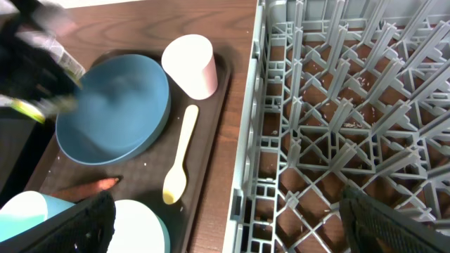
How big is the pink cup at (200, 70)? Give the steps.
Physical span ≈ 9.7 cm
Edges: (173, 41), (216, 87)
Apparent span = √((216 − 173)² + (87 − 41)²) = 63 px
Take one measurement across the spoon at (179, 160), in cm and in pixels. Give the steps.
Physical span ≈ 15.9 cm
Edges: (169, 204), (194, 105)
Apparent span = √((194 − 169)² + (204 − 105)²) = 102 px
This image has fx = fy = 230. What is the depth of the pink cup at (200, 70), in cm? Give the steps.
Depth = focal length × physical span ÷ apparent span = 230 × 9.7 ÷ 63 = 35.4 cm
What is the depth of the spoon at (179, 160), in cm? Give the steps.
Depth = focal length × physical span ÷ apparent span = 230 × 15.9 ÷ 102 = 35.9 cm
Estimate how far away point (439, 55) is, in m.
0.321
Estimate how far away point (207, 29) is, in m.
0.464
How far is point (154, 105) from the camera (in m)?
0.404
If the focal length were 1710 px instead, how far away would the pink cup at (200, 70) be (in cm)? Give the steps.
Depth = focal length × physical span ÷ apparent span = 1710 × 9.7 ÷ 63 = 263.3 cm
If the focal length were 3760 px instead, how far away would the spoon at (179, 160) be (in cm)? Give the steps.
Depth = focal length × physical span ÷ apparent span = 3760 × 15.9 ÷ 102 = 586.1 cm
